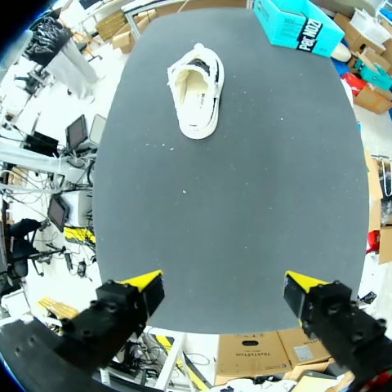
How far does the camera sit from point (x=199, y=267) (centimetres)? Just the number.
32.2
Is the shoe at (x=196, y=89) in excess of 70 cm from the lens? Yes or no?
No.
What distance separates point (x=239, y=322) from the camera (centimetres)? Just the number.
29.6
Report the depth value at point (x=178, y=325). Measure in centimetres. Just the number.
31.8
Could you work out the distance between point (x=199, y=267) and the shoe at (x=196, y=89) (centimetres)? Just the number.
38.3
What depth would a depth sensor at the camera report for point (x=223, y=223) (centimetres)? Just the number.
32.2
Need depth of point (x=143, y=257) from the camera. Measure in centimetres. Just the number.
34.4
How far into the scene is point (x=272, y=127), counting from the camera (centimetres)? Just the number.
32.0
